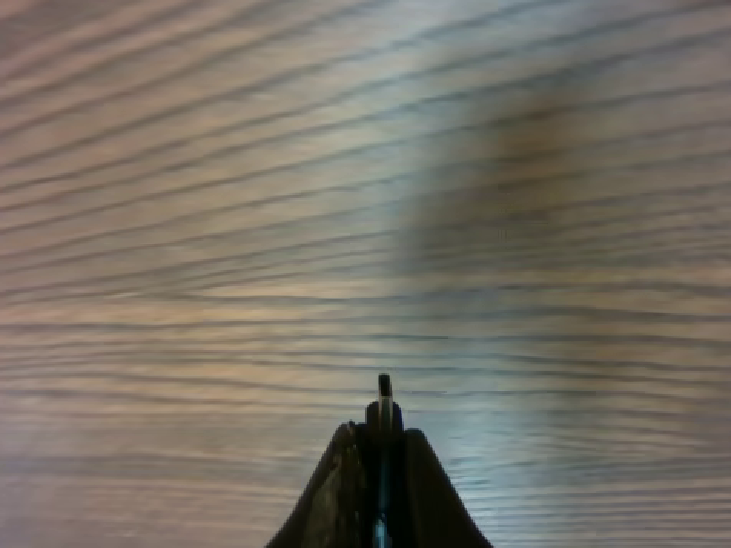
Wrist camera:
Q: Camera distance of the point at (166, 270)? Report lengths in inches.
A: The point at (166, 270) sits about 7.2in away.
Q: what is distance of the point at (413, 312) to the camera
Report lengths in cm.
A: The point at (413, 312) sits about 16.6cm away.
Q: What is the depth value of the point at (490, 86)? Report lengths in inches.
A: Estimated at 5.4in.
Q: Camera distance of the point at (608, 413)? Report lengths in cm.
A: Depth: 16.3cm.
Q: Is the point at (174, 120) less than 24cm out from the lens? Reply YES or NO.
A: YES
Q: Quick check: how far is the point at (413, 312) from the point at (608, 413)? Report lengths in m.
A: About 0.074m apart.
